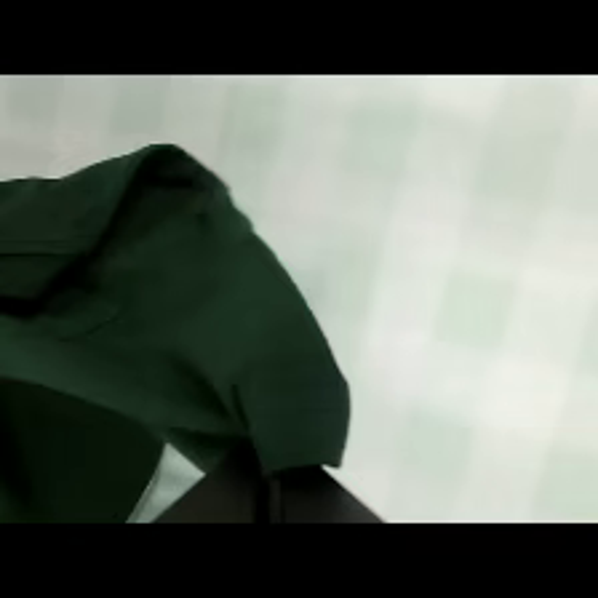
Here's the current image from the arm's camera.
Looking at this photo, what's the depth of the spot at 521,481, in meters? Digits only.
0.371
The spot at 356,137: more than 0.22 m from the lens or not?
Yes.
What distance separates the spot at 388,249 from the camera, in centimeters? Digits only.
38.0
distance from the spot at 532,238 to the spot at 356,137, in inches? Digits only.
4.8
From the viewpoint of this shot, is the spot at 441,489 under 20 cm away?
No.
